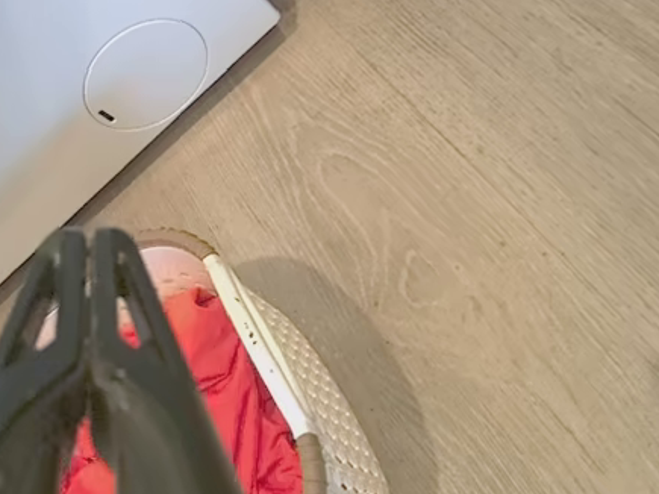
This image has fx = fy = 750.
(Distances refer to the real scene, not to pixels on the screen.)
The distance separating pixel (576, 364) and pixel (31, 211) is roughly 43.9 cm.
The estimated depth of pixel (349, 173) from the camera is 60.5 cm.
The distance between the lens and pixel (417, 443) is 52.3 cm.
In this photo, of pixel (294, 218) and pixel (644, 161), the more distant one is pixel (294, 218).
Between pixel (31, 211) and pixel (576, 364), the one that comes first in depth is pixel (576, 364).
